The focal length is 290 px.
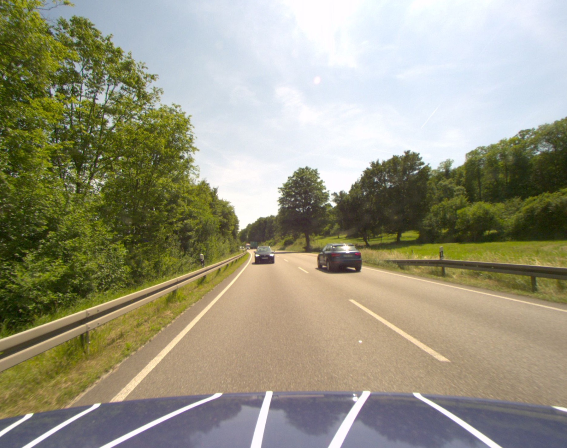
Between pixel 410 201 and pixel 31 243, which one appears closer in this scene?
pixel 31 243

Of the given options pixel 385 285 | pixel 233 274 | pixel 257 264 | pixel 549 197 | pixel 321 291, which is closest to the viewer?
pixel 321 291

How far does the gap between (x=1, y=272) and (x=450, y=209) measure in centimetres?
5660

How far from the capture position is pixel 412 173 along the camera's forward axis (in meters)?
58.1

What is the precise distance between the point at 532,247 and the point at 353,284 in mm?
29886

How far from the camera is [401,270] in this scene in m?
15.4

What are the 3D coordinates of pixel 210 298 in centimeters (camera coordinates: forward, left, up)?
(929, 245, -247)

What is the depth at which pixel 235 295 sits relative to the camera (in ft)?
31.8

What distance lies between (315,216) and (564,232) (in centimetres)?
3870

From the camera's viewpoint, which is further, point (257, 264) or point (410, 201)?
point (410, 201)

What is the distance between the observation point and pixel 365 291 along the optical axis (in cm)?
981

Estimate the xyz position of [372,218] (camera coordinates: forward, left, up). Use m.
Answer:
(59.91, -18.02, 1.02)

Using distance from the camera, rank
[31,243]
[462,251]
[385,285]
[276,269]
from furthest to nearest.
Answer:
[462,251], [276,269], [385,285], [31,243]

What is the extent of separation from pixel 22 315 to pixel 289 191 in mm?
60012

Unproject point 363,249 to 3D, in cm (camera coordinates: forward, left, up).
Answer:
(1408, -384, -127)

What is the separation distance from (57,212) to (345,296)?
8414 millimetres

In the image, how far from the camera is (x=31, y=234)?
625 cm

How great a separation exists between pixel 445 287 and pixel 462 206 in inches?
1811

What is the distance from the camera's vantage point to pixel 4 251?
6422 millimetres

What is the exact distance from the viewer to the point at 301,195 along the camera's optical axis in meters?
63.9

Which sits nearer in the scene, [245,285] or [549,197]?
[245,285]

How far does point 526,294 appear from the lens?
8.09m

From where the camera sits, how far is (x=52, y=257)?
644cm
